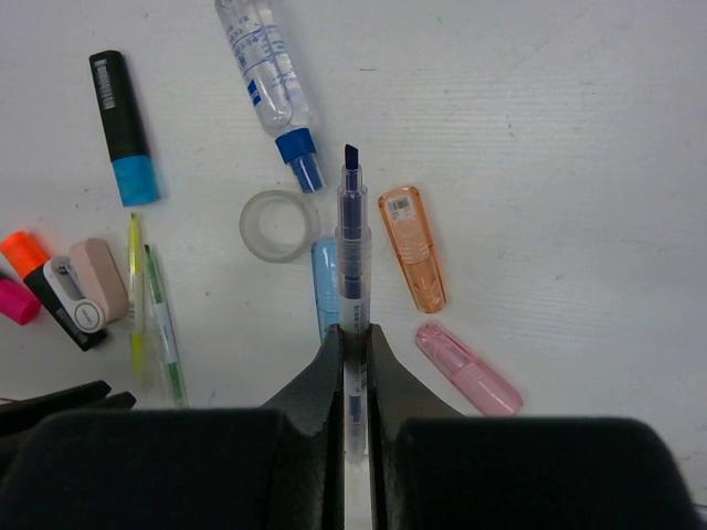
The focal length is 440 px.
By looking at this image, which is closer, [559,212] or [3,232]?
[559,212]

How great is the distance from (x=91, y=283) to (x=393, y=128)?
0.24 m

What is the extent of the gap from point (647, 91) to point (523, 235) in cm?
10.8

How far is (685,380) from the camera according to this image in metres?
0.28

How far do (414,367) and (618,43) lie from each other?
0.24 m

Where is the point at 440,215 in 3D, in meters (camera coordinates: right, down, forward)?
(0.051, -0.037, 0.285)

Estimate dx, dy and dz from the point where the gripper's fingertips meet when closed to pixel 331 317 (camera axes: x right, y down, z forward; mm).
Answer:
(-19, 13, 149)

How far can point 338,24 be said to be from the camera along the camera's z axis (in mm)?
274

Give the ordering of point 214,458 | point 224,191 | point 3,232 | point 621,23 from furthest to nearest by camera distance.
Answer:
1. point 3,232
2. point 224,191
3. point 621,23
4. point 214,458

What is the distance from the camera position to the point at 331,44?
0.909ft

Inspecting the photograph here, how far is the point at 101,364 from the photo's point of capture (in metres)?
0.36

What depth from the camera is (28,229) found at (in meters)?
0.34

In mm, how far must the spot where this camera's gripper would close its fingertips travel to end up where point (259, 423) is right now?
112

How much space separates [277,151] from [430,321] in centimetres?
15.6

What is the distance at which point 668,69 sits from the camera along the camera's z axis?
0.809 ft

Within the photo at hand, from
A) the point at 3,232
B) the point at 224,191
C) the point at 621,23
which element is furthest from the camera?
the point at 3,232

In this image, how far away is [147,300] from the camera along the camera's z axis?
1.103 ft

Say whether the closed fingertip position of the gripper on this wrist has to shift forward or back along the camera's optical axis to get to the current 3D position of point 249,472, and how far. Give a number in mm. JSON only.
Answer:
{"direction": "back", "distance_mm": 116}

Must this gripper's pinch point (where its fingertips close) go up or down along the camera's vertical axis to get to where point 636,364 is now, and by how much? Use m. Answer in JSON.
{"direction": "down", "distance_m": 0.043}

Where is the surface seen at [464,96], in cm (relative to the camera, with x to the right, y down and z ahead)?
(6.4, -10.9, 26.9)

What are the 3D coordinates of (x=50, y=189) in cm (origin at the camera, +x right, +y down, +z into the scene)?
(-24.3, -6.4, 33.4)

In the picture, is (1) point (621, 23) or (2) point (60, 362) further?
(2) point (60, 362)

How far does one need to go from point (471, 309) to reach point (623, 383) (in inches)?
4.37

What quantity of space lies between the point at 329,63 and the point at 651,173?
21.0cm

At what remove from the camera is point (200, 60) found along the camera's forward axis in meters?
0.29

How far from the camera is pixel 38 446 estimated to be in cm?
3.3

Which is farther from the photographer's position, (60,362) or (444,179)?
(60,362)
